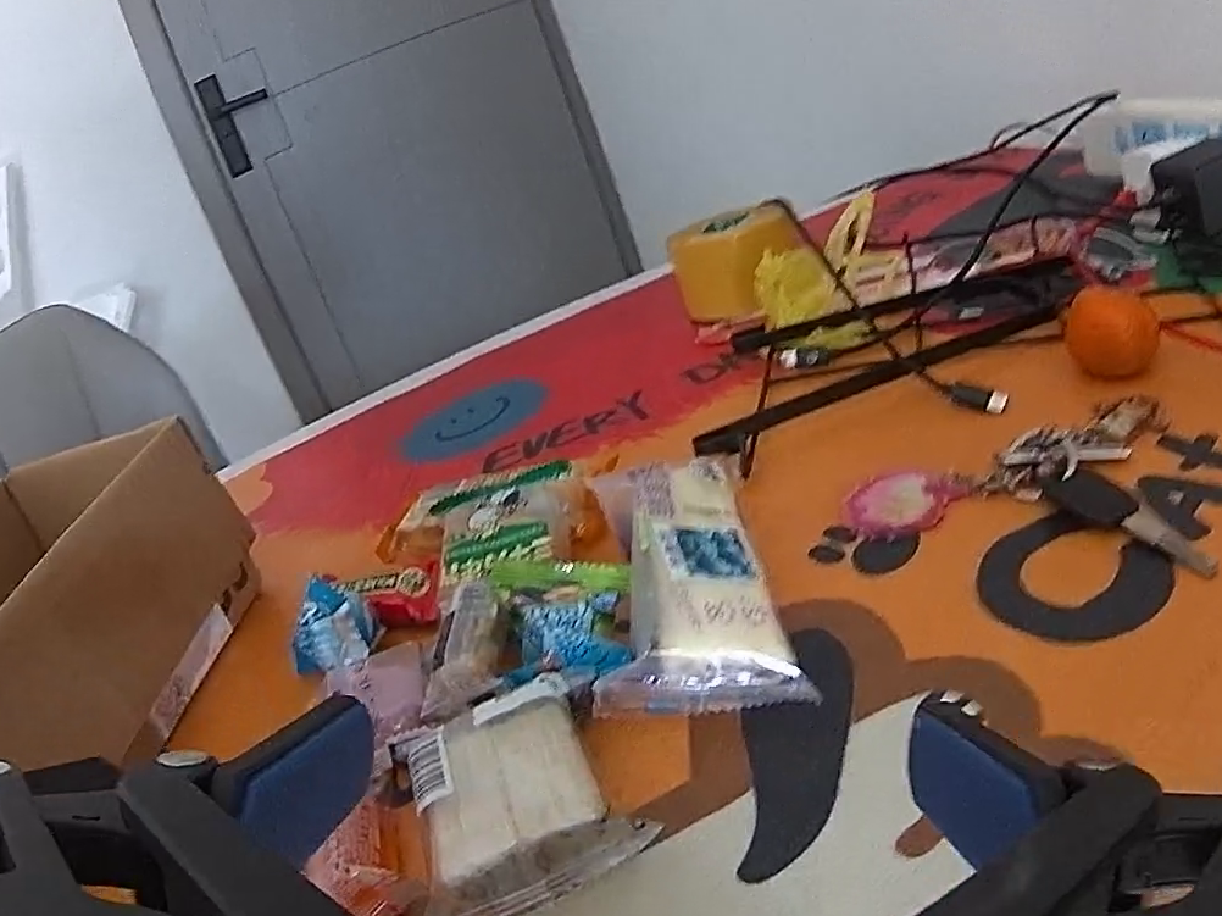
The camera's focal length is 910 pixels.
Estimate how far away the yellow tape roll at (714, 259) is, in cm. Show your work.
Real span ~ 7.5 cm
Opposite edges: (678, 283), (798, 246)
Span in pixels = sqrt((798 - 678)**2 + (283 - 246)**2) = 126 px
Distance from the camera = focal length * real span / span in pixels = 910 * 7.5 / 126 = 54.2 cm
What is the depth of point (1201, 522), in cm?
26.4
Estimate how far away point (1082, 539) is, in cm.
28.0
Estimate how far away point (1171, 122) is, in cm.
46.0
